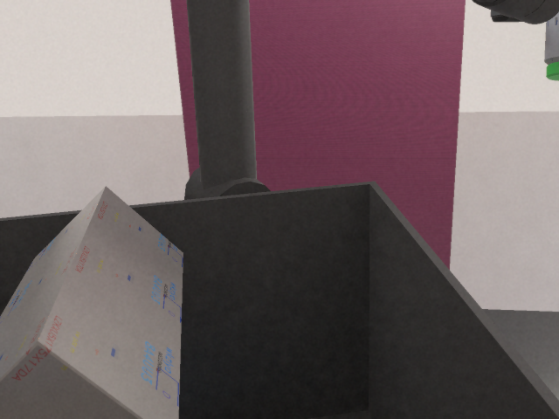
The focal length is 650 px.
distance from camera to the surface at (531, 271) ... 248.2 cm.
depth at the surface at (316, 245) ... 51.6 cm.
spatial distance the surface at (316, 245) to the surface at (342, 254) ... 2.3 cm.
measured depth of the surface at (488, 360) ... 31.7 cm.
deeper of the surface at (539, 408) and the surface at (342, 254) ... The surface at (342, 254).
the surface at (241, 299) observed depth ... 52.4 cm.
